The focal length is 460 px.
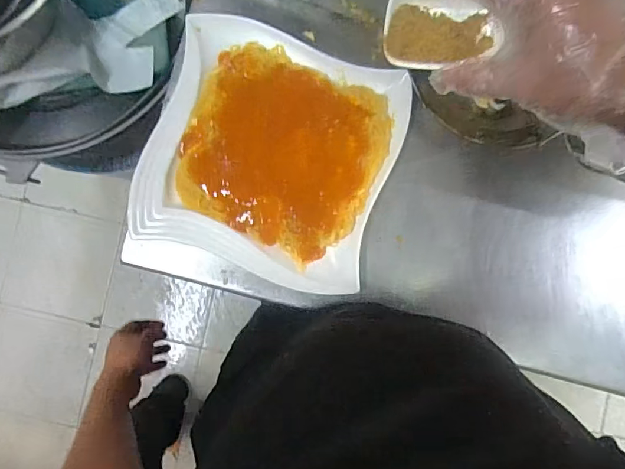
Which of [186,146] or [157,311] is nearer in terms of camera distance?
[186,146]

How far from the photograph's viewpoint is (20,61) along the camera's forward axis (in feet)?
1.902

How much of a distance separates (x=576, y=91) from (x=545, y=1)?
0.057 meters

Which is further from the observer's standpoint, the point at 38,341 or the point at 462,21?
the point at 38,341

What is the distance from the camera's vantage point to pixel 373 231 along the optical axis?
0.531m

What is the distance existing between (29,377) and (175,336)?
17.91 inches

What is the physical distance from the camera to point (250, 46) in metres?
0.511

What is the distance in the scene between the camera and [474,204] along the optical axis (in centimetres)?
53.7

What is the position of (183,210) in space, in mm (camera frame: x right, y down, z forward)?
(-141, -26, 502)

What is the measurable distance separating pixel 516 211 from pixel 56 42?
0.608 metres

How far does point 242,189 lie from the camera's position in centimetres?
49.7

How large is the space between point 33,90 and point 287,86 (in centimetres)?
35.8

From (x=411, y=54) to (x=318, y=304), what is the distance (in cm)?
28.3

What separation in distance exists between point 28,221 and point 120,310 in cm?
37.4

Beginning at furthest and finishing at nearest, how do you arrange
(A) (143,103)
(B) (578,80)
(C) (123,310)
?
(C) (123,310) > (A) (143,103) > (B) (578,80)

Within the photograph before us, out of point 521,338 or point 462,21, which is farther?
point 521,338

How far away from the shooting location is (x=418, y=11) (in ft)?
1.188

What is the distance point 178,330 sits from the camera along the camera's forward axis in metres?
1.292

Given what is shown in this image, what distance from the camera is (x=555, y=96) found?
0.986ft

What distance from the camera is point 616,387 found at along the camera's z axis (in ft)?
1.758

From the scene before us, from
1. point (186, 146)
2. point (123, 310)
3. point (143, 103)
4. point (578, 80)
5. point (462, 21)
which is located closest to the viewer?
point (578, 80)

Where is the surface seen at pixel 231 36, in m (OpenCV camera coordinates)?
(-0.091, -0.220, 0.511)

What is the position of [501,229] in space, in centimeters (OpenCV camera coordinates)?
(21.7, -0.6, 54.1)
